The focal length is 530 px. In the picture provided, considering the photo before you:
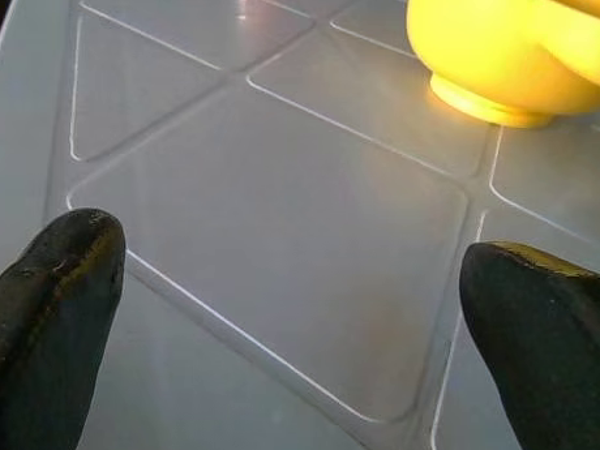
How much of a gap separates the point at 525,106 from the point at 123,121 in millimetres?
156

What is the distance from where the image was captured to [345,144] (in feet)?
0.655

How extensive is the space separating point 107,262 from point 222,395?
3.8 centimetres

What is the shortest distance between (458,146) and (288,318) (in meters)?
0.123

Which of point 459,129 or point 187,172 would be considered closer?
point 187,172

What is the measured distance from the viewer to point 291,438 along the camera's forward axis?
0.103 m

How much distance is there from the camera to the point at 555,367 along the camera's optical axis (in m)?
0.075

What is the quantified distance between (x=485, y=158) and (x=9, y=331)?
0.189 metres

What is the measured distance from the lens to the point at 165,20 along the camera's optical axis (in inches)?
10.34

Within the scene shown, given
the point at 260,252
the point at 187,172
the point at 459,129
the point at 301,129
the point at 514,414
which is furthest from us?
the point at 459,129

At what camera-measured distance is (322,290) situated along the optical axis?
13.6 cm

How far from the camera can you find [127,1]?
275 mm

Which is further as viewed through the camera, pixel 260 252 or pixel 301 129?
pixel 301 129

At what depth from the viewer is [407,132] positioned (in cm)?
21.7

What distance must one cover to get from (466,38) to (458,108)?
40 millimetres

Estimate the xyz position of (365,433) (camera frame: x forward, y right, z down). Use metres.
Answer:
(0.108, 0.013, 0.042)

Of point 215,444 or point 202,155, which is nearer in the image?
point 215,444

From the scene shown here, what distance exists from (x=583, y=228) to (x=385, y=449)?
12.0cm

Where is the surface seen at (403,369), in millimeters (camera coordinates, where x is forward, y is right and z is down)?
(122, 23, 33)

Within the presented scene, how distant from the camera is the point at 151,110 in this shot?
19.0 cm

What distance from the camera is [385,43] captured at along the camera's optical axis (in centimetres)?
29.6

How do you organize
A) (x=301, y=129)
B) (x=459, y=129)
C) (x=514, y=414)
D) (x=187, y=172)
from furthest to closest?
1. (x=459, y=129)
2. (x=301, y=129)
3. (x=187, y=172)
4. (x=514, y=414)

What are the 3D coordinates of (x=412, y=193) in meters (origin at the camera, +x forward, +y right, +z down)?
(0.182, 0.038, -0.011)
